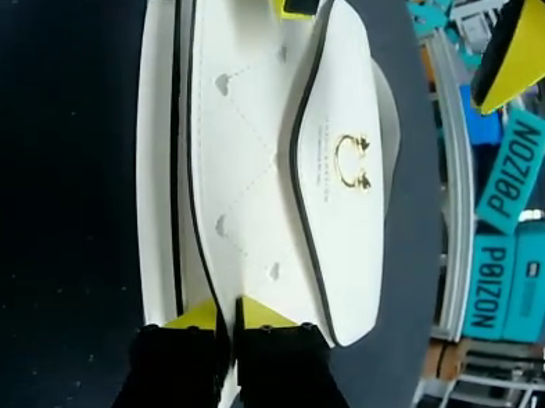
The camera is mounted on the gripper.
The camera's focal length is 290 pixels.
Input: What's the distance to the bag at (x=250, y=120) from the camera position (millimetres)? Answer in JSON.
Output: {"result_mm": 107}
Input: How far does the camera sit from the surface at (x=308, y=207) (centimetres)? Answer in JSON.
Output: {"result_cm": 12.5}
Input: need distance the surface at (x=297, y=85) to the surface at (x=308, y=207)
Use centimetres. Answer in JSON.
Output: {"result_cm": 5.5}
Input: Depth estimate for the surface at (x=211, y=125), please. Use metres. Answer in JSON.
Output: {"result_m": 0.094}
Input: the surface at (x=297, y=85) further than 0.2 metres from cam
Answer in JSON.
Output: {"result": false}
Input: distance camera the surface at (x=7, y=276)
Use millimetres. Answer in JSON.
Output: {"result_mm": 78}
